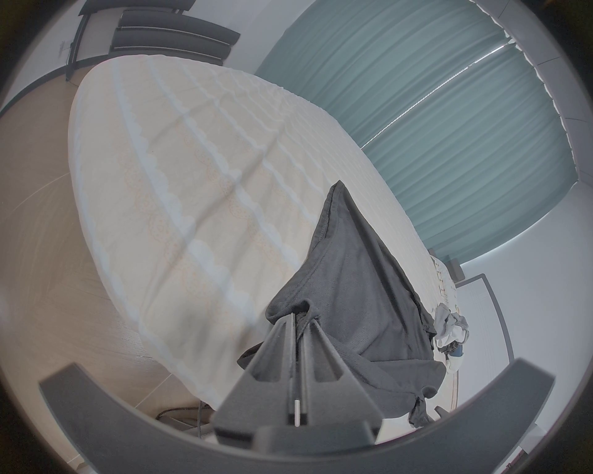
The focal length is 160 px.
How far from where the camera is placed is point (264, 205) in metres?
0.186

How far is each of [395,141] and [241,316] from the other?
1739 millimetres

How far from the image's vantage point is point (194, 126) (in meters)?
0.163

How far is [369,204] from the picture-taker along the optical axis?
0.464 m

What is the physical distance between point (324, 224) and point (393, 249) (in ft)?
1.043

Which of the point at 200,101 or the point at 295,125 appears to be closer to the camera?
the point at 200,101

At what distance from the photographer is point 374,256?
28.5 cm

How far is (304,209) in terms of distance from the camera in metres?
0.232

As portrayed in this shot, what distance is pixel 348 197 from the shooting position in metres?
0.318

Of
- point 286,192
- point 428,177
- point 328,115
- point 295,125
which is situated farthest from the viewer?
point 428,177

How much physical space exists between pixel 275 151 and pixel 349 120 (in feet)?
5.055

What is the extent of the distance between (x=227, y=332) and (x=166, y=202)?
0.386 ft

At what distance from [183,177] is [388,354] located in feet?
1.190

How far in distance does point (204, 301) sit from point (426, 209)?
6.224 ft

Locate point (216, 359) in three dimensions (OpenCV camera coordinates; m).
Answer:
(-0.059, 0.091, 0.094)

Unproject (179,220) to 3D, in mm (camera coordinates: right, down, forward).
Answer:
(-96, -14, 116)

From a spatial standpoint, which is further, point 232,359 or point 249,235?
point 249,235

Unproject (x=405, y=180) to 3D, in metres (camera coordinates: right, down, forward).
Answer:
(1.071, -0.549, 1.327)

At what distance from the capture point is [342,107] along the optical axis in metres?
1.264

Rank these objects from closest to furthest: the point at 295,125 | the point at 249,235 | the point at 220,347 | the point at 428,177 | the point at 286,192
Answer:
the point at 220,347 < the point at 249,235 < the point at 286,192 < the point at 295,125 < the point at 428,177

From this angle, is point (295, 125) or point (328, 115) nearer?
point (295, 125)

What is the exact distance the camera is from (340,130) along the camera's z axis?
0.936 meters

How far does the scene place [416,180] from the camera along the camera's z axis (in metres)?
1.270
